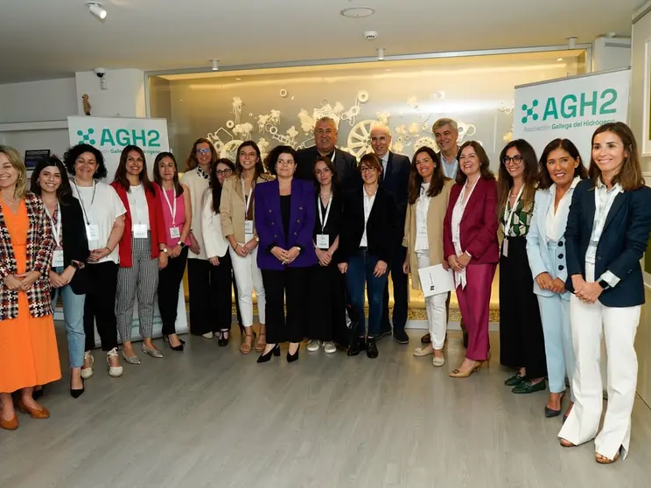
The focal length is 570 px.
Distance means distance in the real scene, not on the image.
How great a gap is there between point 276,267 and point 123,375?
1468 millimetres

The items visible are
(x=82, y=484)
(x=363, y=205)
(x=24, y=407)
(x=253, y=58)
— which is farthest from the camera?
(x=253, y=58)

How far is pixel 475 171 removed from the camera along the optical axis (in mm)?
4130

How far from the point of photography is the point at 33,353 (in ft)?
11.5

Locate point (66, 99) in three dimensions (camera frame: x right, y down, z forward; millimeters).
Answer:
(-3106, -1734, 6775)

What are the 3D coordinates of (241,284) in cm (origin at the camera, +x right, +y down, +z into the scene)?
(-73, 35, 494)

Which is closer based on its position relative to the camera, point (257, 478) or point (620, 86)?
point (257, 478)

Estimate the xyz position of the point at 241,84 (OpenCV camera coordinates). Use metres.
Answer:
(-0.95, -1.80, 6.42)

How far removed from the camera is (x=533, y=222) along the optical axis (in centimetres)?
357

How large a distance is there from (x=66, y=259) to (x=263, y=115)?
3.18 metres

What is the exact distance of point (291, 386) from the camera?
4163 mm

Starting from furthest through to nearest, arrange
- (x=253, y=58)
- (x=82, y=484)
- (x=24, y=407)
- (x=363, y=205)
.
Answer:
(x=253, y=58) → (x=363, y=205) → (x=24, y=407) → (x=82, y=484)

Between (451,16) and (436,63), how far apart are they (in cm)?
160

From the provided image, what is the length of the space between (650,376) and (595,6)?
2.65 meters

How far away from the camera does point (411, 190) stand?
4.60 meters

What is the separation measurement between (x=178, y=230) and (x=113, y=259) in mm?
752

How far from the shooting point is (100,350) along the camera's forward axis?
520cm

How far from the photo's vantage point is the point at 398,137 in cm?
615

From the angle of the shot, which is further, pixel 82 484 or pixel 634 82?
pixel 634 82

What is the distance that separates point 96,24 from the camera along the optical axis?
439 cm

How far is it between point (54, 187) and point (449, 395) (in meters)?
3.03

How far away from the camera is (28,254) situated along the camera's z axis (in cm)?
346

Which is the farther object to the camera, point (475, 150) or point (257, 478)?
point (475, 150)
